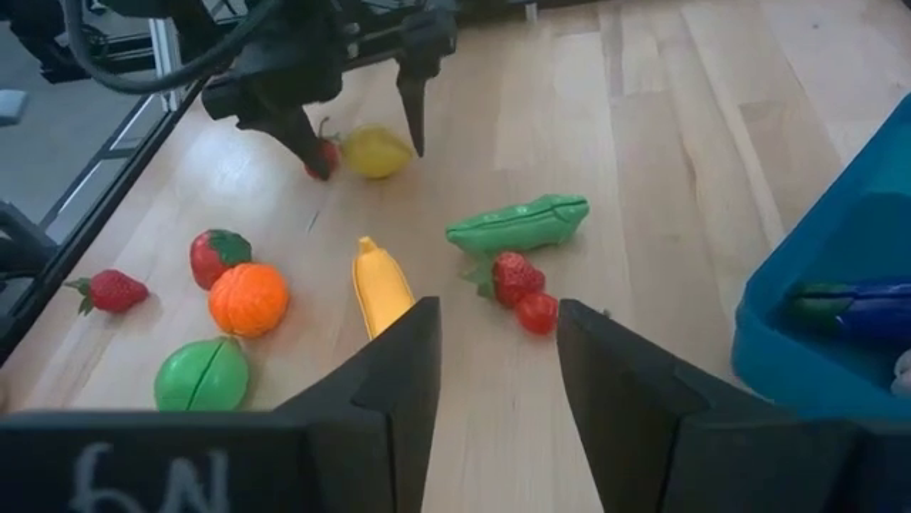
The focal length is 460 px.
<question>Estimate the offset from the camera to the banana in m, expressed along x right, y down, z forward.</question>
<answer>-0.046, 0.021, 0.286</answer>
<question>Using the camera's axis convention (x right, y down, z forward), give the vector in m that goes from the gripper's fingertips to the green pea pod.</question>
<answer>0.032, -0.038, 0.192</answer>
